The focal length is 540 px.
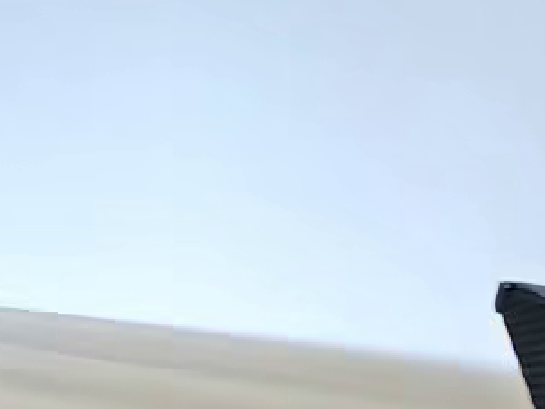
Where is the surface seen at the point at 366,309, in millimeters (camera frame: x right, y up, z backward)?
(93, -107, -573)

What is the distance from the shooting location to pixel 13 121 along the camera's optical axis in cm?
57.7

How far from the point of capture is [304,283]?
576 millimetres

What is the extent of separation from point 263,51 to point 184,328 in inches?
12.13

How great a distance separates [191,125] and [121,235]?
14.4 cm

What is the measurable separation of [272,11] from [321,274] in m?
0.259

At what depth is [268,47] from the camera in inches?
21.37

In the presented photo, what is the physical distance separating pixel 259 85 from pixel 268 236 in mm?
150

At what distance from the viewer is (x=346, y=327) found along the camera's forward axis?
1.894 ft

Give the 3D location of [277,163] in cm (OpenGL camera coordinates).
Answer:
(0.4, 4.1, -55.8)

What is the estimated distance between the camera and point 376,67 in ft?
1.762

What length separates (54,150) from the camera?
1.899ft

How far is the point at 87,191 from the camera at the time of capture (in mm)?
584

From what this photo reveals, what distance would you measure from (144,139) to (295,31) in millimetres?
181

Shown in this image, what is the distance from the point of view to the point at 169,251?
58.6 cm

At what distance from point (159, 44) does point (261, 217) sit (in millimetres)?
202

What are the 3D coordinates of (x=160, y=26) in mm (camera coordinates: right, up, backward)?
(-112, 177, -550)

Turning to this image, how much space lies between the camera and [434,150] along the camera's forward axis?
0.543 m
